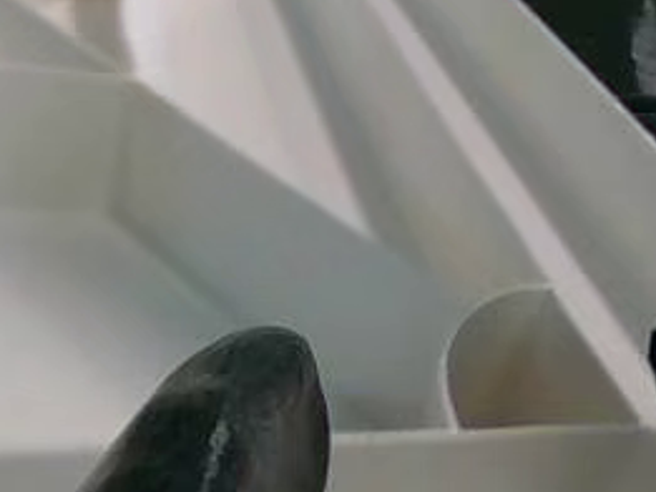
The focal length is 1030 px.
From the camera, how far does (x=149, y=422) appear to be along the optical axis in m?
0.076

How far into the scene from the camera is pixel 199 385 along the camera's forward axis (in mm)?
82

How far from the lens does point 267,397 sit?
8.3 cm

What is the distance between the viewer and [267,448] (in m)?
0.079
